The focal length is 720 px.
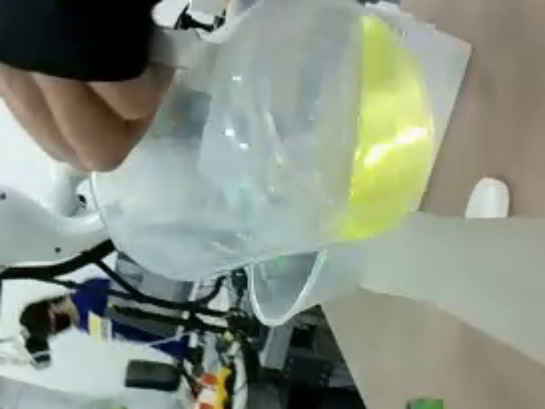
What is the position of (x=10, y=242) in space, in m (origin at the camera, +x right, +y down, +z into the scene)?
(-0.322, 0.044, 0.854)

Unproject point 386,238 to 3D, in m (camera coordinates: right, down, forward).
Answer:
(0.057, 0.017, 0.361)

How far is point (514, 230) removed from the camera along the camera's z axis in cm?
37.9

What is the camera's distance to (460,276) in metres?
0.37

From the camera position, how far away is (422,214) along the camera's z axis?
1.227 feet

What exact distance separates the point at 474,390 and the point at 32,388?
0.61 meters

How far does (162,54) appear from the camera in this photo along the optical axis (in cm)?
27.3

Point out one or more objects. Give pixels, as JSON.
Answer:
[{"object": "beaker", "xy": [258, 150]}]

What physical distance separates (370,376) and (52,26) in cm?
63.7

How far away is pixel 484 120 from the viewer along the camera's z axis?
0.66 meters

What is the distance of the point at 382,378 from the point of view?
762mm

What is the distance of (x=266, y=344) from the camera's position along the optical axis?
2101mm

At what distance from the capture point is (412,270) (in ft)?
1.19

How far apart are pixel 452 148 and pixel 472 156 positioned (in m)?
0.05
